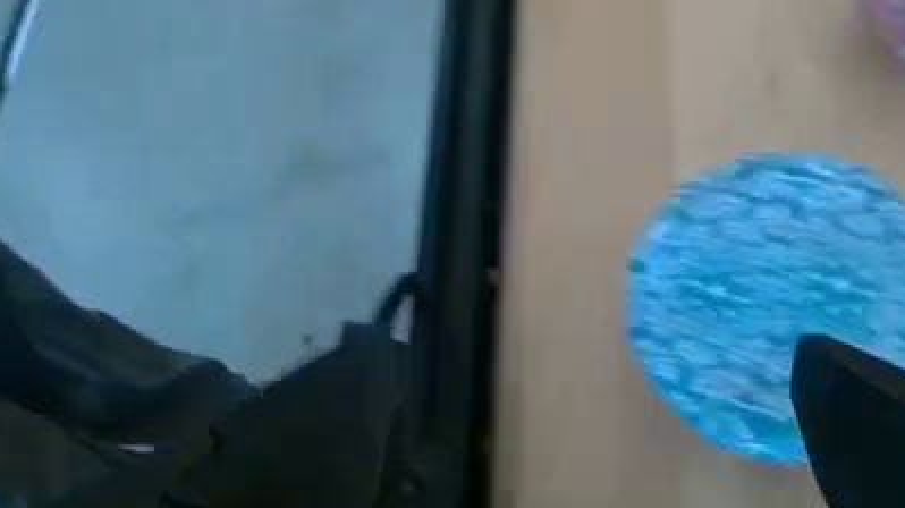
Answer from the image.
Input: Is the light blue holder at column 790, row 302 on the gripper's right or left side?
a) left b) right
Output: b
Input: How far should the end effector advance along its axis to be level with the light blue holder?
a) 0.9 inches b) 0.6 inches c) 1.9 inches d) 1.3 inches
Output: d
